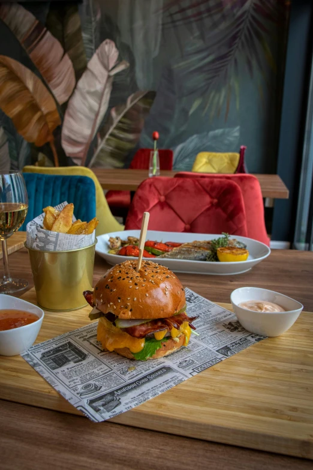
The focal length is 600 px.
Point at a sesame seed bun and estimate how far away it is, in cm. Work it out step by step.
Position in the image: (139, 291)
Opposite edges: (93, 291), (183, 292)
Span in pixels = sqrt((183 - 93)**2 + (292 - 291)**2) = 90 px
Real span ~ 11.7 cm
Depth = focal length * real span / span in pixels = 600 * 11.7 / 90 = 78.0 cm
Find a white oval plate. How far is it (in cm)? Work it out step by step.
Position in the image: (187, 263)
Opposite edges: (97, 244), (264, 259)
Span in pixels = sqrt((264 - 97)**2 + (259 - 244)**2) = 168 px
Real span ~ 29.7 cm
Depth = focal length * real span / span in pixels = 600 * 29.7 / 168 = 106.1 cm
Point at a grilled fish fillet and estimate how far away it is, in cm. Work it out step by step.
Position in the image: (196, 250)
Opposite edges: (157, 256), (243, 243)
Span in pixels = sqrt((243 - 157)**2 + (256 - 243)**2) = 87 px
Real span ~ 15.9 cm
Depth = focal length * real span / span in pixels = 600 * 15.9 / 87 = 109.7 cm
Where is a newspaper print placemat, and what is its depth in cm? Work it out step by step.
Position in the image: (131, 377)
Opposite edges: (50, 382), (262, 337)
Span in pixels = sqrt((262 - 50)**2 + (382 - 337)**2) = 217 px
Real span ~ 27.5 cm
Depth = focal length * real span / span in pixels = 600 * 27.5 / 217 = 76.0 cm
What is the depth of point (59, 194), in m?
1.515
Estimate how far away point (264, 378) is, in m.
0.743
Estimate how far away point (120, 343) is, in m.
0.771
